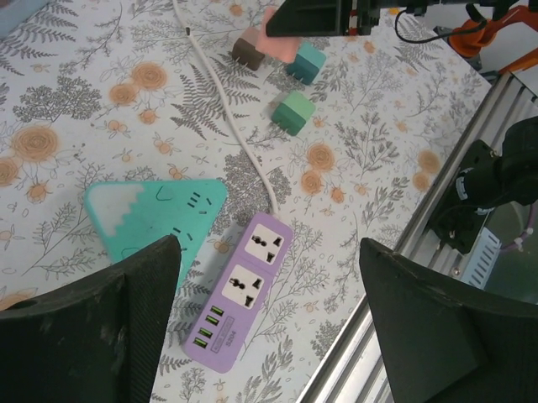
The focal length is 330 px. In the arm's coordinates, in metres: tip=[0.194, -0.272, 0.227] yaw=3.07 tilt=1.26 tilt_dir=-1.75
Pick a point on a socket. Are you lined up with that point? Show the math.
Socket: at (160, 214)
Going straight down, the gripper lands at: (214, 288)
Gap right in the image ≈ -0.058 m
Gap up in the image ≈ 0.067 m
Image right, in the arm's axes = (cos(yaw), sin(yaw)) = (cos(3.07), sin(3.07)) = (-0.997, 0.072)
Image up, in the arm's axes = (-sin(yaw), cos(yaw)) = (-0.072, -0.997)
Move = gap right × image right + gap up × image up = -0.058 × (-0.997, 0.072) + 0.067 × (-0.072, -0.997) = (0.053, -0.071) m
Target = tip + move = (0.194, -0.272) + (0.053, -0.071) = (0.247, -0.343) m
Distance to move = √(0.053² + (-0.071)²) = 0.089 m
Lined up (within 0.02 m)? 0.089 ≥ 0.02, so no
